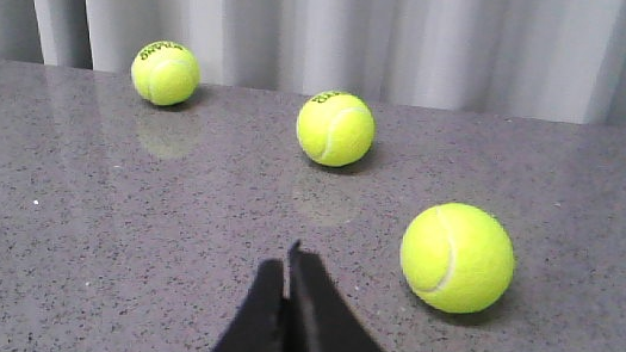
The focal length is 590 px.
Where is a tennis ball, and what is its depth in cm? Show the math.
Location: (457, 257)
Edges: (401, 257), (513, 257)
Size in pixels = 513 − 401 = 112 px
True size ≈ 6.6 cm
Distance from the camera = focal length × true size ÷ size in pixels = 590 × 6.6 ÷ 112 = 34.8 cm
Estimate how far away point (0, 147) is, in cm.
53.2
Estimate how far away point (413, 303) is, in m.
0.378
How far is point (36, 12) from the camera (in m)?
0.689
